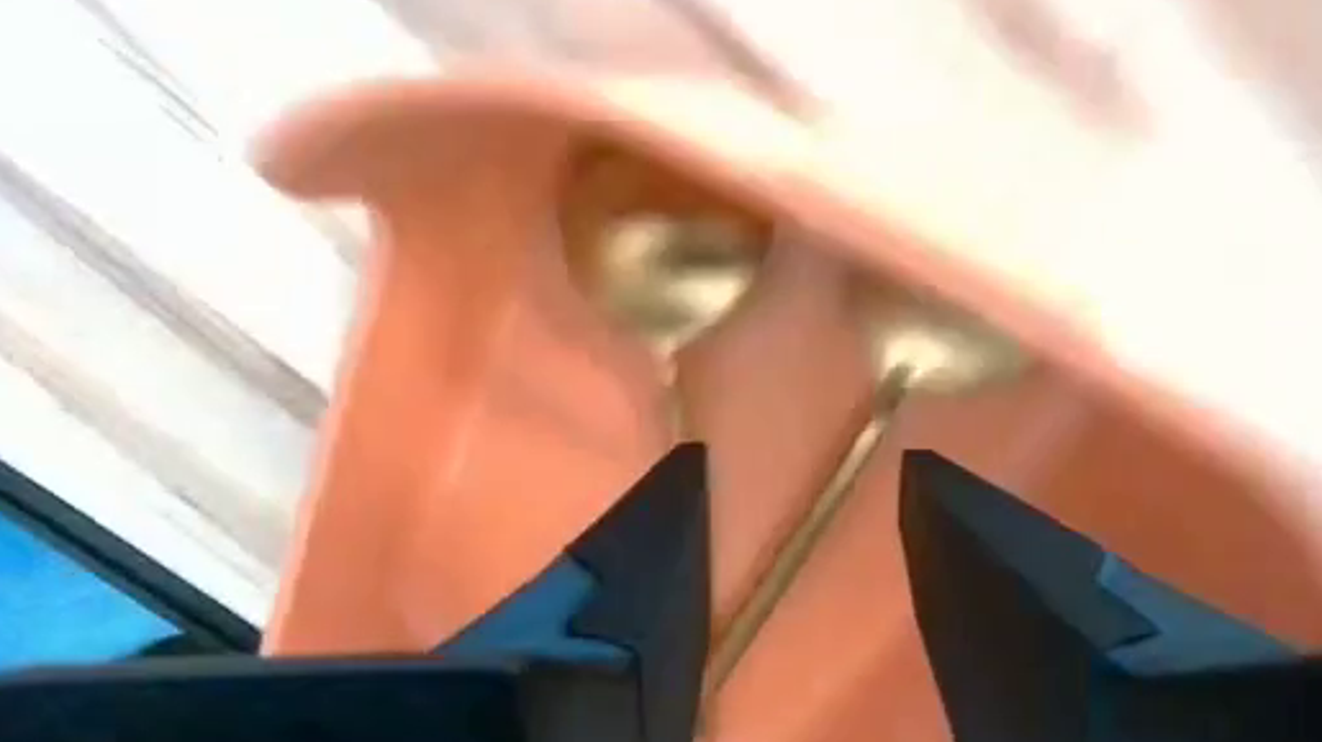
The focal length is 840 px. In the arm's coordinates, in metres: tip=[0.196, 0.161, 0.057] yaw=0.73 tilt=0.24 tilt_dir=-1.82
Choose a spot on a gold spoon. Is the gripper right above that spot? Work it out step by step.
Gold spoon: pixel (940, 353)
Spot straight below the gripper: (866, 274)
Offset right in the image ≈ 0.017 m
Offset up in the image ≈ -0.017 m
Image right, in the arm's axes = (cos(yaw), sin(yaw)) = (cos(0.73), sin(0.73)) = (0.745, 0.667)
Image up, in the arm's axes = (-sin(yaw), cos(yaw)) = (-0.667, 0.745)
Move = offset right * image right + offset up * image up = 0.017 * (0.745, 0.667) + (-0.017) * (-0.667, 0.745) = (0.024, -0.001) m
Goal = tip + move = (0.196, 0.161) + (0.024, -0.001) = (0.220, 0.160) m
Distance to move = sqrt(0.024^2 + (-0.001)^2) = 0.024 m
Lined up (within 0.02 m)? 0.024 >= 0.02, so no
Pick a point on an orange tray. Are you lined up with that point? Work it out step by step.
Orange tray: pixel (494, 430)
Spot straight below the gripper: (866, 274)
Offset right in the image ≈ -0.085 m
Offset up in the image ≈ -0.045 m
Image right, in the arm's axes = (cos(yaw), sin(yaw)) = (cos(0.73), sin(0.73)) = (0.745, 0.667)
Image up, in the arm's axes = (-sin(yaw), cos(yaw)) = (-0.667, 0.745)
Move = offset right * image right + offset up * image up = -0.085 * (0.745, 0.667) + (-0.045) * (-0.667, 0.745) = (-0.033, -0.090) m
Goal = tip + move = (0.196, 0.161) + (-0.033, -0.090) = (0.163, 0.071) m
Distance to move = sqrt((-0.033)^2 + (-0.090)^2) = 0.096 m
Lined up (within 0.02 m)? 0.096 >= 0.02, so no
